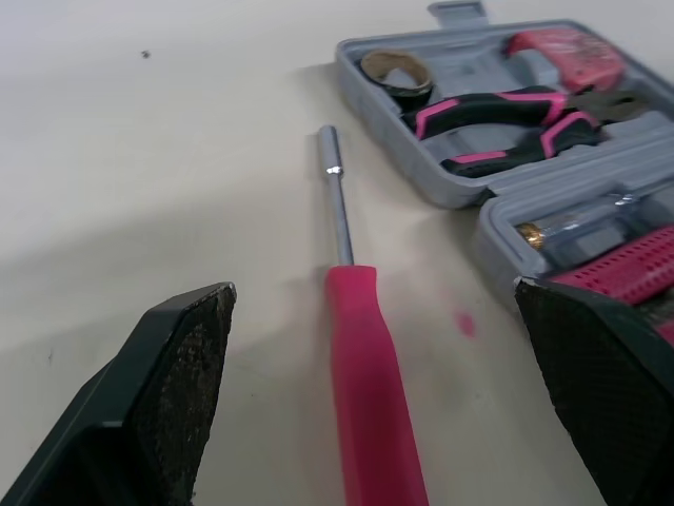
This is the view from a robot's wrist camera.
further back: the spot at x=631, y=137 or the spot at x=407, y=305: spot at x=631, y=137
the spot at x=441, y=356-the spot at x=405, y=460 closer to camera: spot at x=405, y=460
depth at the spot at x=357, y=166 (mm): 187
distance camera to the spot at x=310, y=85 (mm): 219
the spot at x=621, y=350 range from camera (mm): 66
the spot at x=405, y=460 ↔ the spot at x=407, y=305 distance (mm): 56
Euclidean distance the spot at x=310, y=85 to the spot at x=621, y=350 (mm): 196
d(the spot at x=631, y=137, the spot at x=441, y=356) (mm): 168
